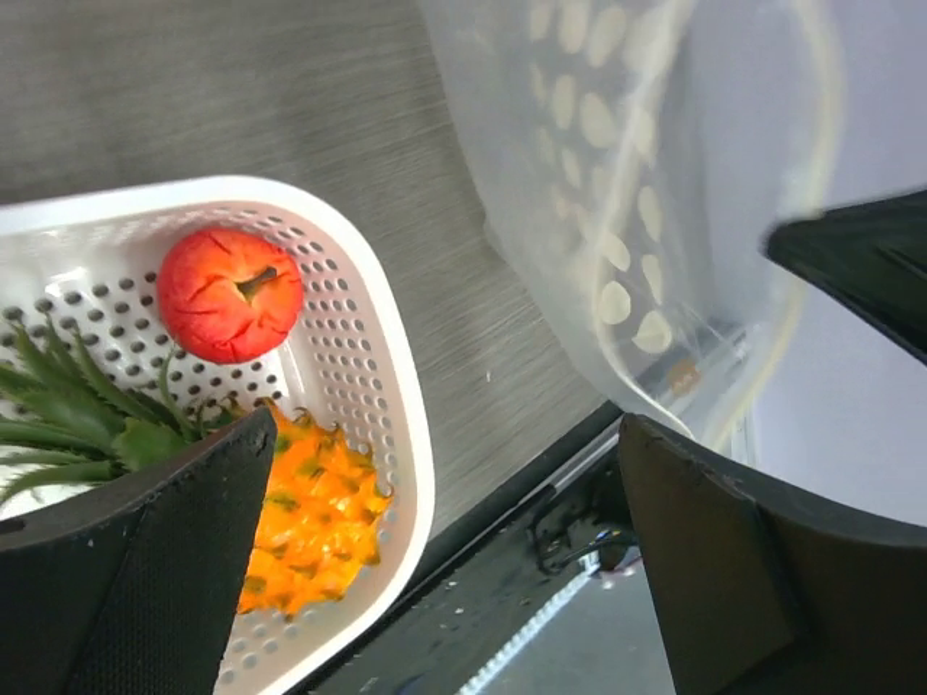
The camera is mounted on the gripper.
> Could a parallel gripper set to 9 cm close around the red apple?
a) Yes b) No
a
> Not the pixel distance, the real one: how far is the pineapple located at (89,430) from the red apple located at (229,288)?
a) 30 cm b) 16 cm c) 4 cm d) 8 cm
d
